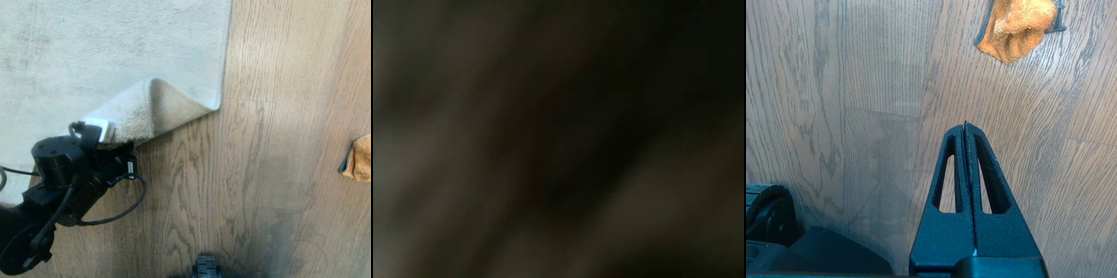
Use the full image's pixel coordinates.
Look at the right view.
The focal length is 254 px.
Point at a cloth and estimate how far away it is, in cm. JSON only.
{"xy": [1017, 27], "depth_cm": 29.8}
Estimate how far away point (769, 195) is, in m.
0.434
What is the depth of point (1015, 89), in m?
0.410
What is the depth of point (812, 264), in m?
0.362
